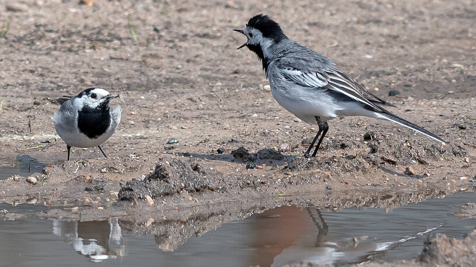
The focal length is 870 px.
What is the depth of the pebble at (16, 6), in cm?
1065.6
